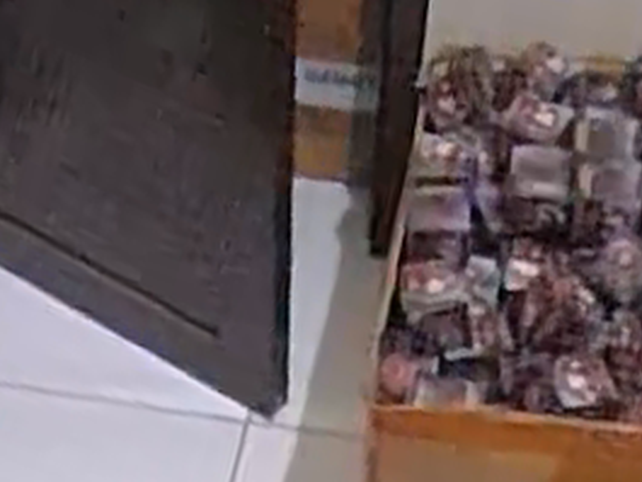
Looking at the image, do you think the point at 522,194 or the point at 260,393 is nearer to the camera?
the point at 522,194

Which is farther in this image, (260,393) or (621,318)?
(260,393)

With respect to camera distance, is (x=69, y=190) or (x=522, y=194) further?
(x=69, y=190)

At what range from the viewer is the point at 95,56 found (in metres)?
1.735

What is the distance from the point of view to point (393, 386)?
1.373 meters

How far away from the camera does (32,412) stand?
1884 millimetres

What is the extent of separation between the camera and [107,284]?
1907 millimetres

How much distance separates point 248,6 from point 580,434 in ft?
2.058

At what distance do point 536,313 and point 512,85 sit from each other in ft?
1.183

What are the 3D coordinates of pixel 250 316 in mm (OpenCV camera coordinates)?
(-90, 98, 1841)

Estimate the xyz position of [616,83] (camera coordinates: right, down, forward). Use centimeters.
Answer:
(33.1, -17.6, 156.9)

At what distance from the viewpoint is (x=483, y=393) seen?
52.76 inches

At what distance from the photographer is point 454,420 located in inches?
50.47

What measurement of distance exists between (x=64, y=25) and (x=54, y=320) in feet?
1.495

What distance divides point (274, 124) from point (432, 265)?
34.7cm

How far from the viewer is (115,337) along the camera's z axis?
6.425ft

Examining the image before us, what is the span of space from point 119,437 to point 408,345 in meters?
0.635

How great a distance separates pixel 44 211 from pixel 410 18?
55.0cm

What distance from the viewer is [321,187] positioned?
238.9 centimetres

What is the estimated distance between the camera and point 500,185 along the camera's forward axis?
1.488 meters

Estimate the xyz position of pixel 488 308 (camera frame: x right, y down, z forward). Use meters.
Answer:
(0.163, 0.066, 1.363)
